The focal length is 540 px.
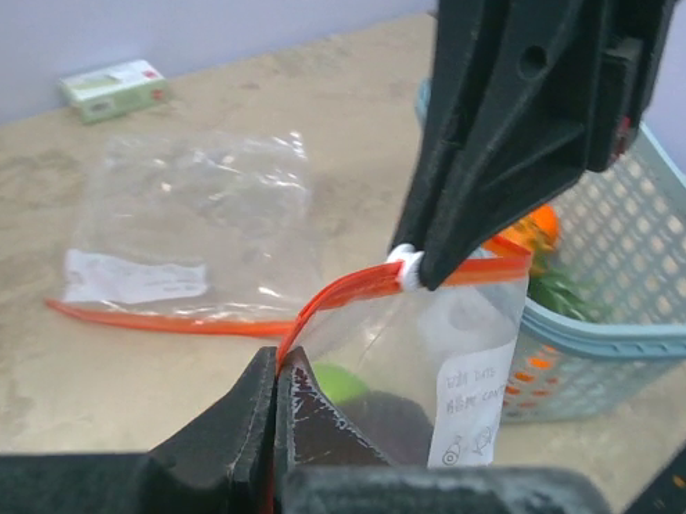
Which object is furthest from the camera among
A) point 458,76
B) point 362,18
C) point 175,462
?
point 362,18

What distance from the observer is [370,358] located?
188mm

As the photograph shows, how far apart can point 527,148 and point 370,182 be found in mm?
445

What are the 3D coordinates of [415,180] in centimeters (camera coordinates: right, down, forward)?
(2.5, -2.7, 19.5)

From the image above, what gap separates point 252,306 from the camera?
0.494m

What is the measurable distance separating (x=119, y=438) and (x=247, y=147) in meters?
0.370

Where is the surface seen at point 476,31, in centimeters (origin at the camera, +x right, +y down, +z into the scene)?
(4.2, -7.1, 17.4)

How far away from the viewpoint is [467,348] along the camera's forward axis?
0.725 ft

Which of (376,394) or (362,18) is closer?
(376,394)

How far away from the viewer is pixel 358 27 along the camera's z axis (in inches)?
35.11

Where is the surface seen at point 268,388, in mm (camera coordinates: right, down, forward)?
(-15, 27, 109)

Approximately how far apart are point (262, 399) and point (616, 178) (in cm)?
48.0

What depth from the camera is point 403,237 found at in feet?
0.647

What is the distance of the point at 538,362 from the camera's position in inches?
13.76

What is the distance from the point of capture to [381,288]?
7.26 inches

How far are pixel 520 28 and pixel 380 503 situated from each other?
0.165 m

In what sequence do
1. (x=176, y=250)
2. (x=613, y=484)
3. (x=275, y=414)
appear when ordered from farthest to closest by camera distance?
(x=176, y=250) > (x=613, y=484) > (x=275, y=414)

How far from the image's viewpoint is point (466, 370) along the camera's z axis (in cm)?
22.0

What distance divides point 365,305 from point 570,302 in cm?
35.7

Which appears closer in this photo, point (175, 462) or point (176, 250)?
point (175, 462)

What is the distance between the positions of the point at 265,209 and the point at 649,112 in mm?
568

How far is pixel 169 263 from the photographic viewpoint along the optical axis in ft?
1.643
